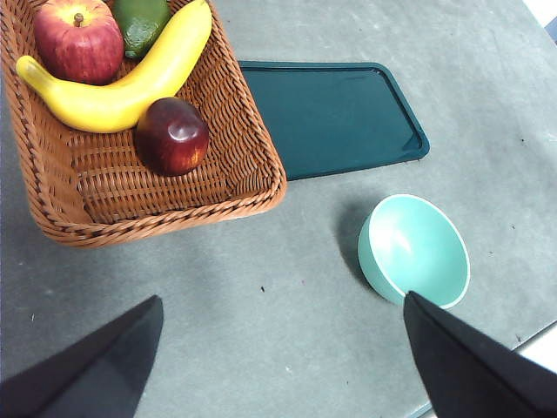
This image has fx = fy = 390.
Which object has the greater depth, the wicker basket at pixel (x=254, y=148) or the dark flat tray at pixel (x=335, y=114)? The dark flat tray
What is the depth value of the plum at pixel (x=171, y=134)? 0.324 m
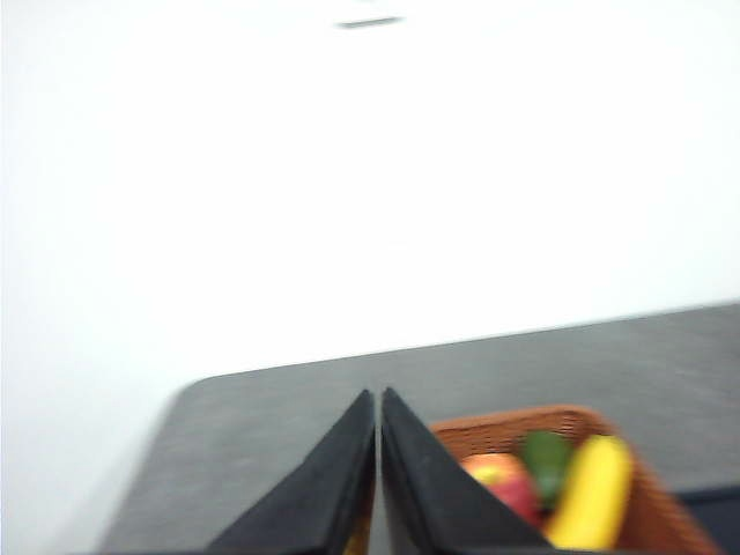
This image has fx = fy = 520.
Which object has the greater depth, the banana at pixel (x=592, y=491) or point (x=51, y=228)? Point (x=51, y=228)
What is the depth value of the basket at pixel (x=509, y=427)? 0.532 m
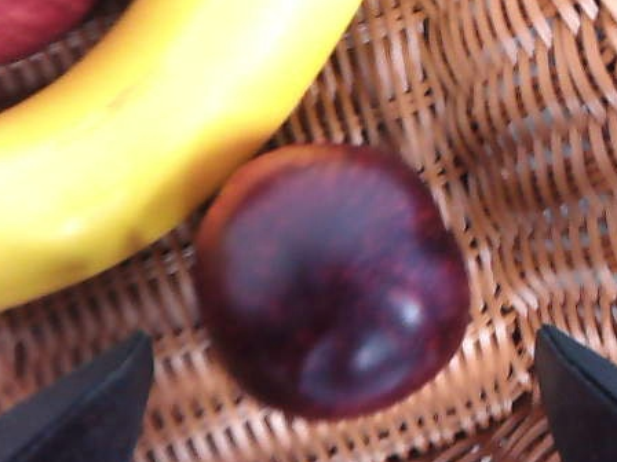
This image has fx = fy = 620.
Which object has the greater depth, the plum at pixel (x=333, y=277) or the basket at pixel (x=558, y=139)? The basket
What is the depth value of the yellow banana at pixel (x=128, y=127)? 0.132 m
